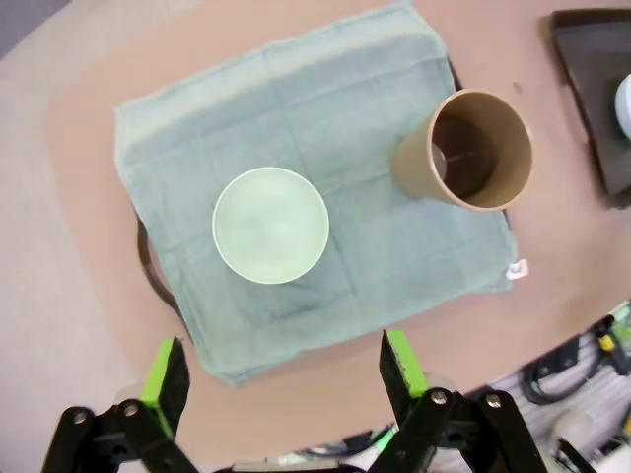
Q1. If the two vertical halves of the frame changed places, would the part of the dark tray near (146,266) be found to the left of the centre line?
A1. No

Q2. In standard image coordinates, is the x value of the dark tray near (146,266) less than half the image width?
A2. Yes

